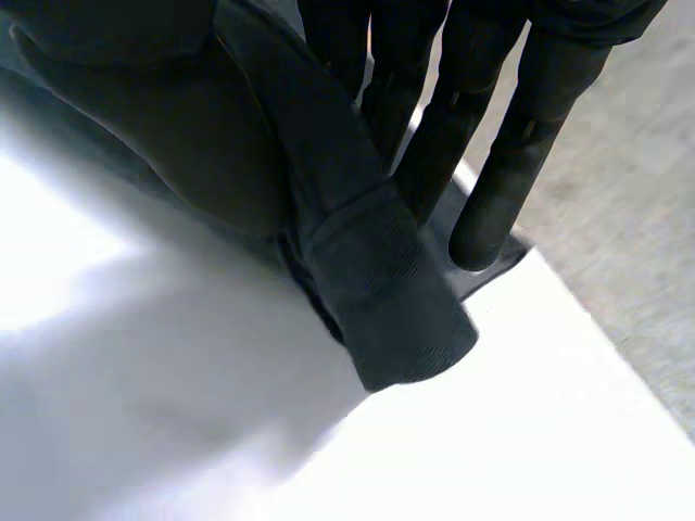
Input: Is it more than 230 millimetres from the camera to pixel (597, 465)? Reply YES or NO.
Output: YES
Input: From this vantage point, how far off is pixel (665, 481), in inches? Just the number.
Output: 14.3
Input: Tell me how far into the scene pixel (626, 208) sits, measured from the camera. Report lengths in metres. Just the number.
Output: 0.488
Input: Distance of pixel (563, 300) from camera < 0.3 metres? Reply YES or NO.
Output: NO
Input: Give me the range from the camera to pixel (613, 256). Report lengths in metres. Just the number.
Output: 0.504
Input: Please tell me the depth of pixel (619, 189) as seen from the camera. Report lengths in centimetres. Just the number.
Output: 49.0
